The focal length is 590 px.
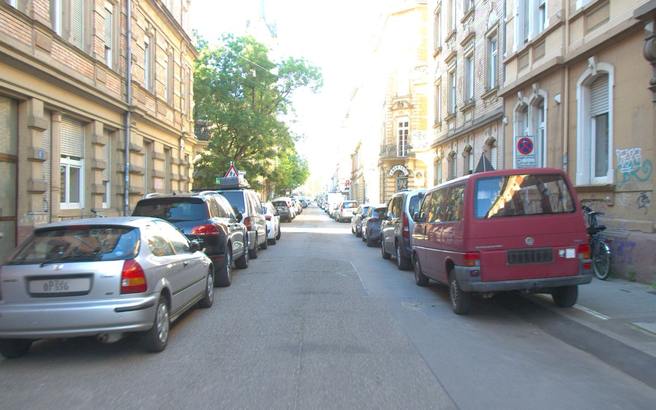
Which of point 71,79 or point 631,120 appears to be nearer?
point 631,120

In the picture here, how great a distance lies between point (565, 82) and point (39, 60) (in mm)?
11691

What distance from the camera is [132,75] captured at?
61.9 ft

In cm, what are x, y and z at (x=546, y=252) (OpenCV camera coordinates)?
(290, 61, 776)

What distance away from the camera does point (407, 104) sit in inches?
1732

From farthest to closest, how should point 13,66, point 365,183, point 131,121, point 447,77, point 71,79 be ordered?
1. point 365,183
2. point 447,77
3. point 131,121
4. point 71,79
5. point 13,66

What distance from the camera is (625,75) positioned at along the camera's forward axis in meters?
11.2

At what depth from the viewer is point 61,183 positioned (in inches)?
568

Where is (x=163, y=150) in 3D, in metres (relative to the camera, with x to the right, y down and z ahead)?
(-6.51, -2.07, 23.16)

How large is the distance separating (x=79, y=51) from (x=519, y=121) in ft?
39.4

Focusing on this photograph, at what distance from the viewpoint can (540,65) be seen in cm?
1473

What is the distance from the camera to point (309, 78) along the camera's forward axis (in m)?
42.3

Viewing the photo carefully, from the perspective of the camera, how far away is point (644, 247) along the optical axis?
10312 mm

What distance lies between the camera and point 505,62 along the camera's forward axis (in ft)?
57.6

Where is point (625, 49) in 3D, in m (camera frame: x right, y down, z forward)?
(5.72, -2.86, 11.19)

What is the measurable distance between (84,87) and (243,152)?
2961cm

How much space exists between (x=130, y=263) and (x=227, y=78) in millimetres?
35335

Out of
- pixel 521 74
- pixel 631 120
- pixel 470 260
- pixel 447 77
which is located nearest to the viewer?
pixel 470 260

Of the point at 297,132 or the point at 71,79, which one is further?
the point at 297,132

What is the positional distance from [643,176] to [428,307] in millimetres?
4927

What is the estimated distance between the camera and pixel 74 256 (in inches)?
224

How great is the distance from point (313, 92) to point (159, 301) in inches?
1422
